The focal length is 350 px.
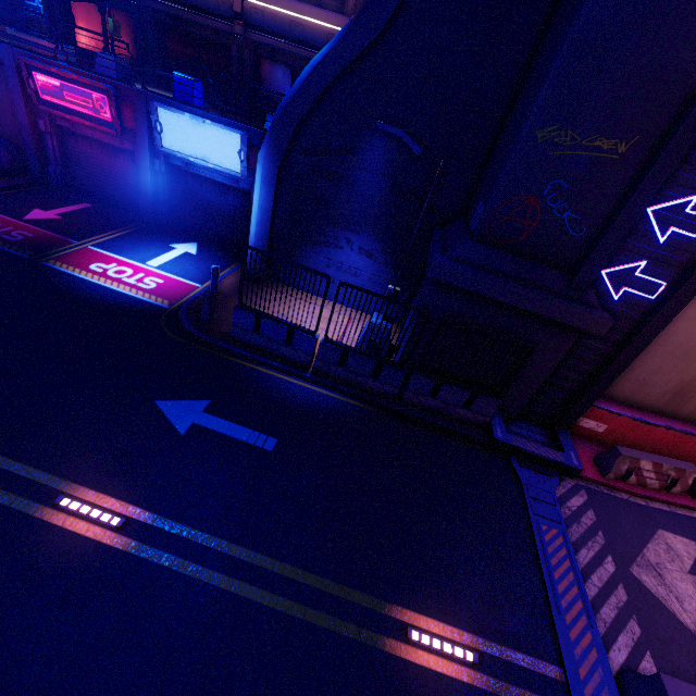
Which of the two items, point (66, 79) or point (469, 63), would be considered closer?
point (469, 63)

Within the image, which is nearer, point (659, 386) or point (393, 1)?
point (393, 1)

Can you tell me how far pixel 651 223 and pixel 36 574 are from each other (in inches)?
505

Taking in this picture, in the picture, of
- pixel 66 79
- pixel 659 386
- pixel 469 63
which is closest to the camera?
pixel 469 63

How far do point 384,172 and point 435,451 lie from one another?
27.6 feet

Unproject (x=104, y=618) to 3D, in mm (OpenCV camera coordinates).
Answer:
(-3416, 3798, 4891)

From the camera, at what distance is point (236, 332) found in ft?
33.0

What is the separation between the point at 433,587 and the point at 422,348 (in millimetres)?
5644

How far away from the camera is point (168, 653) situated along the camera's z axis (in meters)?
4.78

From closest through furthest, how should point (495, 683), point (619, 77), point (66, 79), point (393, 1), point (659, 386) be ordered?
1. point (495, 683)
2. point (619, 77)
3. point (393, 1)
4. point (659, 386)
5. point (66, 79)

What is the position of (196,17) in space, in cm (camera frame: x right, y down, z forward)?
(-680, -1479, 1559)

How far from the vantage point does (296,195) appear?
1174 cm

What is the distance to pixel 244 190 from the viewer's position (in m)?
14.5

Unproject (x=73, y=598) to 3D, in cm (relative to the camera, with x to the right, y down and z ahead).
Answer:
(-392, 358, 496)

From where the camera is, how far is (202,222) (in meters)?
15.7

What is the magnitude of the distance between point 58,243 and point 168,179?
5.01 meters

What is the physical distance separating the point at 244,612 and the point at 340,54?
41.2ft

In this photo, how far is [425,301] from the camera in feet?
30.0

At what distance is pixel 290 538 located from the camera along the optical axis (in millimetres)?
6379

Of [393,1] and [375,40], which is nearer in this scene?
[393,1]

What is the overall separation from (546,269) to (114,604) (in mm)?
10461

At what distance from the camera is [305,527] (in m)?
6.60

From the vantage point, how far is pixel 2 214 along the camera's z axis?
12672mm
